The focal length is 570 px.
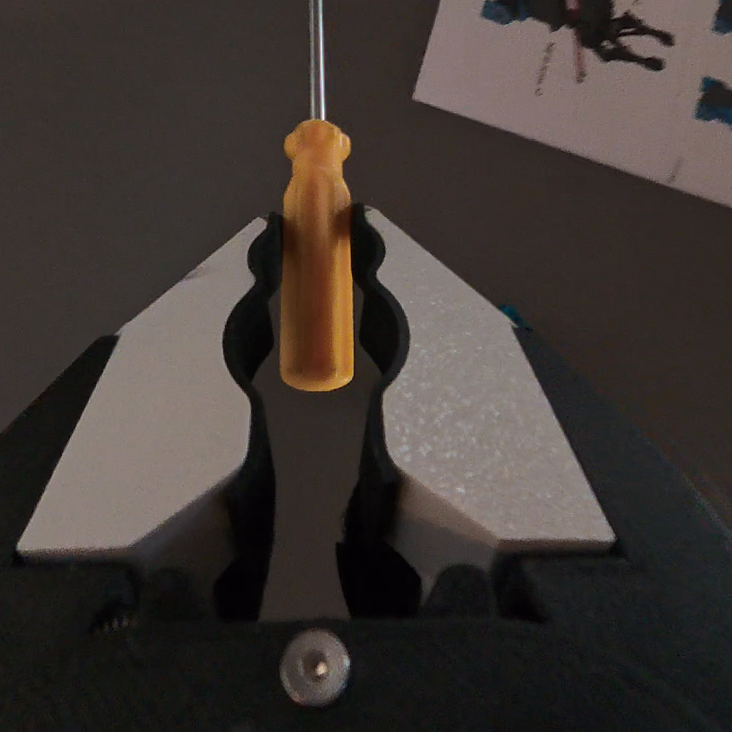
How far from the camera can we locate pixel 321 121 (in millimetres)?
140

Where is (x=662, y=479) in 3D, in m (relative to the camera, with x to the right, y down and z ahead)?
(0.036, 0.013, 0.077)

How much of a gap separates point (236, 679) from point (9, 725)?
0.018 metres

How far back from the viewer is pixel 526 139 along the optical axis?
0.212 meters

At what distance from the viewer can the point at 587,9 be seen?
0.214 m

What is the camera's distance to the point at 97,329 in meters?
0.187

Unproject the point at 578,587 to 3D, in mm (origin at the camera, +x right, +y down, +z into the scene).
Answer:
(22, 22, 67)

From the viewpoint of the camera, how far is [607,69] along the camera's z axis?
0.216 m

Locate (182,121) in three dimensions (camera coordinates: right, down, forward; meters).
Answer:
(-0.066, -0.088, 0.188)

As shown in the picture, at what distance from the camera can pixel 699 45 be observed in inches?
8.77

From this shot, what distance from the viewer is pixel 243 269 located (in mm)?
107

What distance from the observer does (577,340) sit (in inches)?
8.63

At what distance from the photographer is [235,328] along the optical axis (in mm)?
96
